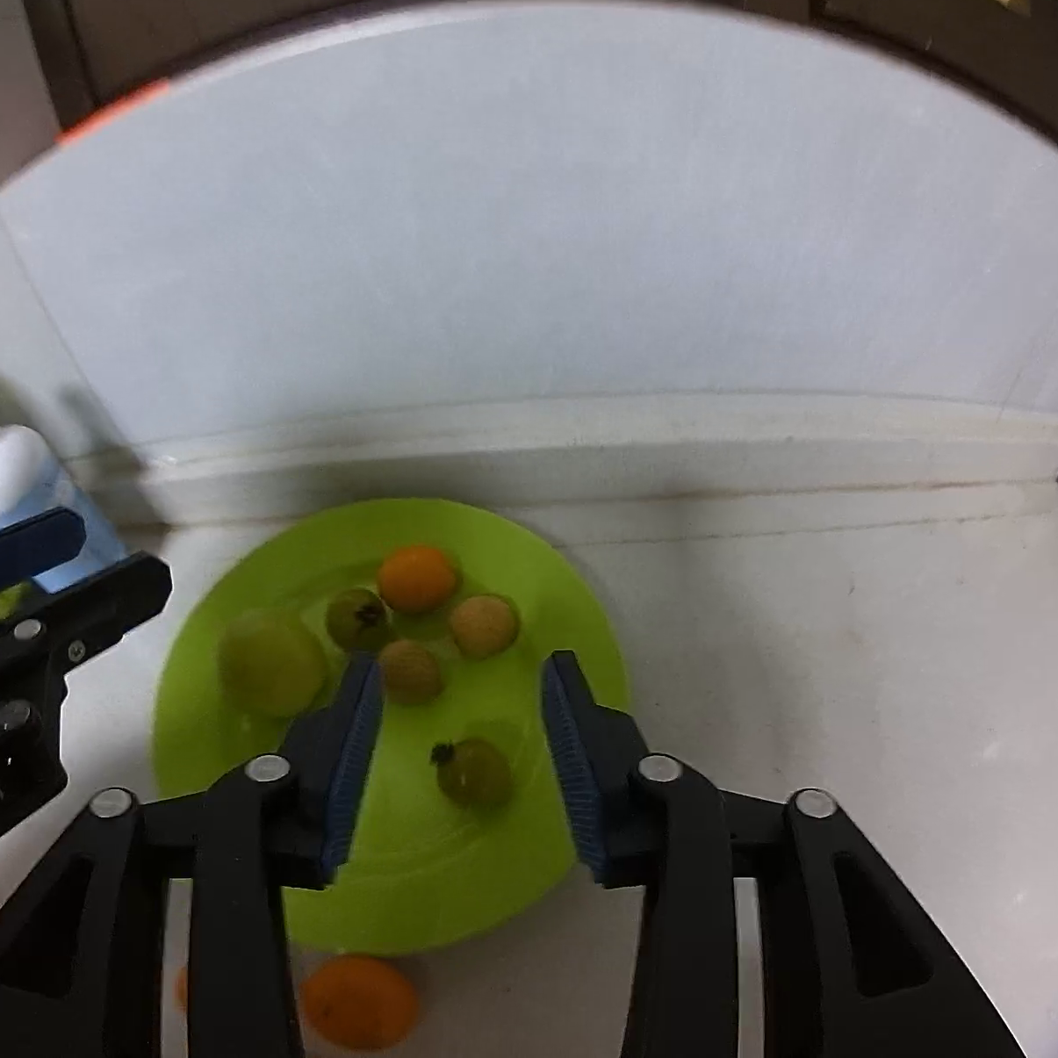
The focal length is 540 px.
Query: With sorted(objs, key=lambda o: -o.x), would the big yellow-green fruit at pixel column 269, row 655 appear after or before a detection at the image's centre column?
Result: After
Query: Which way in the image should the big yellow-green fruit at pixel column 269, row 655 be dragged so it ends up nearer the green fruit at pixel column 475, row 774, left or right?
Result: Right
